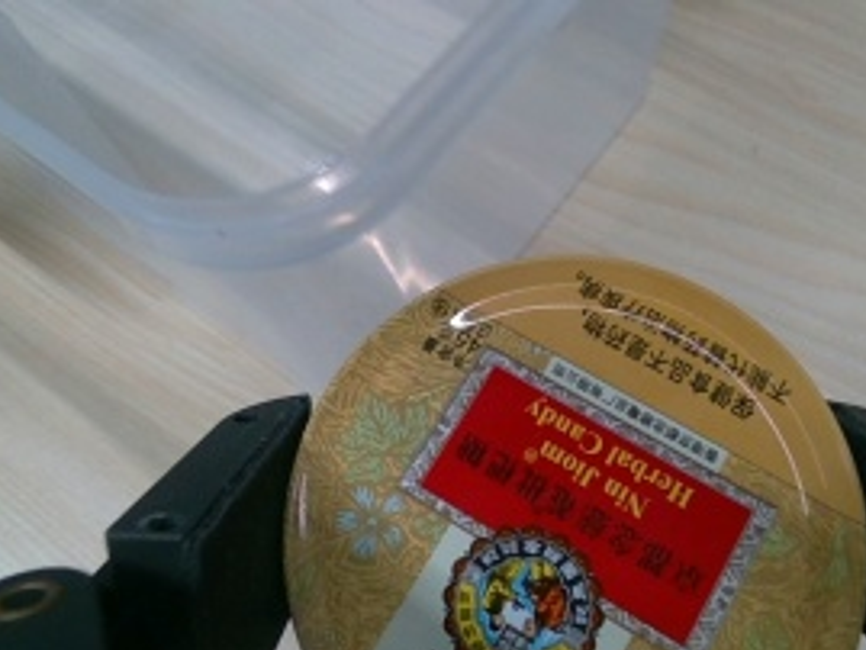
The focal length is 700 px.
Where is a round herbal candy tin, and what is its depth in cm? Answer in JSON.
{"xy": [574, 542], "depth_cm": 7.8}
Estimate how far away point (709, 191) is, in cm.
23.5
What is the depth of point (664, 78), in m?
0.252
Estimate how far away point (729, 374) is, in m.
0.081
